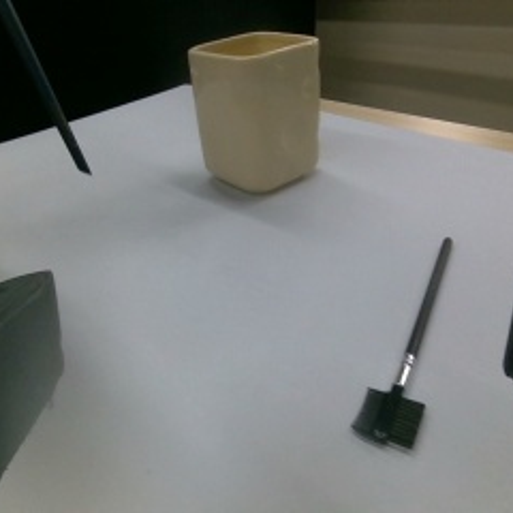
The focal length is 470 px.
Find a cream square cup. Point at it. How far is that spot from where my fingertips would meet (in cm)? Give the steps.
Where the fingertips would meet: pixel (277, 282), depth ≈ 11.2 cm
Cream square cup: pixel (255, 69), depth ≈ 32.5 cm
Ahead = object depth - fingertip depth = 32.5 - 11.2 = 21.3 cm
Right of the fingertips ≈ 0.1 cm
Down from the fingertips ≈ -13.7 cm
Total distance = sqrt(ahead^2 + right^2 + down^2) = sqrt(21.3^2 + 0.1^2 + (-13.7)^2) = 25.3 cm
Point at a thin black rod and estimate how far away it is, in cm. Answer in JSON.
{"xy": [422, 319], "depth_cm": 24.5}
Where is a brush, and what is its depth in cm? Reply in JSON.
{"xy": [387, 422], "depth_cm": 19.6}
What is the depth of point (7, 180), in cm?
47.2
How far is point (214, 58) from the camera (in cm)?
33.7
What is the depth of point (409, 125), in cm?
53.6
